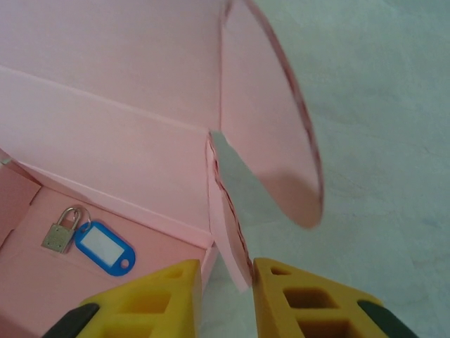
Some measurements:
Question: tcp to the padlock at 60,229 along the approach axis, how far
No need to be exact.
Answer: 4 inches

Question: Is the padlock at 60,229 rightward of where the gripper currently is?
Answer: no

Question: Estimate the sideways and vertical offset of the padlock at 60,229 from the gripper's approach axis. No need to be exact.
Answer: 5 inches to the left and 2 inches down

